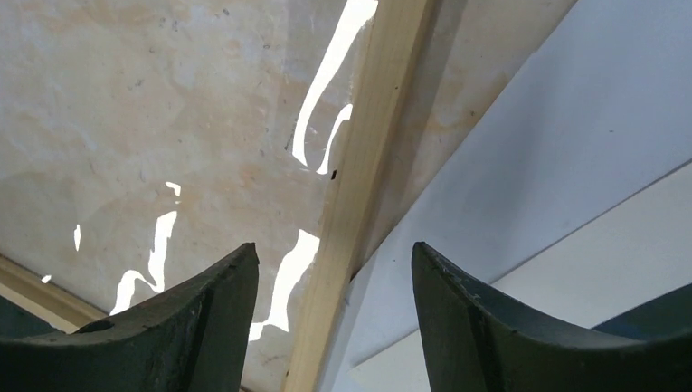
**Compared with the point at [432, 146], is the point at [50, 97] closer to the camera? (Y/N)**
N.

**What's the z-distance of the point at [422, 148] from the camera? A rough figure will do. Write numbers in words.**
One hundred fifty-three millimetres.

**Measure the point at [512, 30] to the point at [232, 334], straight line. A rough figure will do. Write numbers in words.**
One hundred twenty-eight millimetres.

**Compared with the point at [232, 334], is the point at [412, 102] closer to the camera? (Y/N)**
N.

